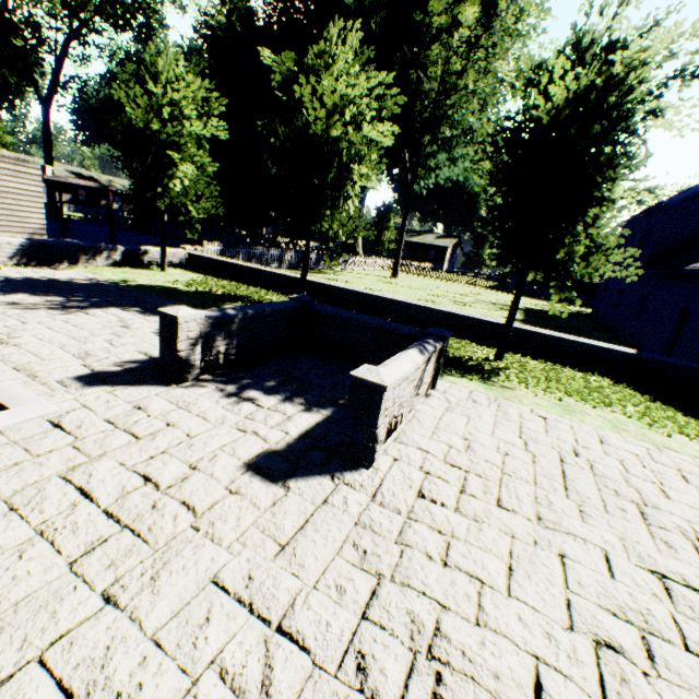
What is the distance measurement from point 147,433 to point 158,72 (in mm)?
14684

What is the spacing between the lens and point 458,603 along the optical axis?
2.59m

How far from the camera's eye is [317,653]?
2131mm

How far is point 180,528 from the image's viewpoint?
2.83m

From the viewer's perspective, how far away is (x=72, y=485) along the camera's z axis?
3.06m

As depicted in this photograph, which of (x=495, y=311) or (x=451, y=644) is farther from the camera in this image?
(x=495, y=311)

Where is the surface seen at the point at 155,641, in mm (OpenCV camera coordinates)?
(-1140, 1718, 2055)

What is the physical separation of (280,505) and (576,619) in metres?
2.49

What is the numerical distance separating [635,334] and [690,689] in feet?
61.1

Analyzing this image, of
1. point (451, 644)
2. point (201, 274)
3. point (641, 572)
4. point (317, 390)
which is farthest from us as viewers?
point (201, 274)

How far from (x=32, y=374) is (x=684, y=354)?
16.9 metres

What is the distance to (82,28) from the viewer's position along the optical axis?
29.1 metres

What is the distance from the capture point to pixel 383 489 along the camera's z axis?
3.68m

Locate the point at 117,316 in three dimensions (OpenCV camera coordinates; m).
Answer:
(-5.22, -0.75, 7.86)

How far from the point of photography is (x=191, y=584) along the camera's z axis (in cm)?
240

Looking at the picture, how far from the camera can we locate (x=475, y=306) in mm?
21094

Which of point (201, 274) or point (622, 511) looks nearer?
point (622, 511)

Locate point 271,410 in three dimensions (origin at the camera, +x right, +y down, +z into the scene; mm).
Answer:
(-1098, 852, 4914)

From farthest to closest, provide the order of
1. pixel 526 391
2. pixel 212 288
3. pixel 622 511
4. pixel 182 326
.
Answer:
pixel 212 288 → pixel 526 391 → pixel 182 326 → pixel 622 511

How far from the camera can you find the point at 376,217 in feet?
139

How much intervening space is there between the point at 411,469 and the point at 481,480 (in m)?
0.84

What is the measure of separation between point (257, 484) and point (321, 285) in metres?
10.9

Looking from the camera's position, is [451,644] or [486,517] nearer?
[451,644]
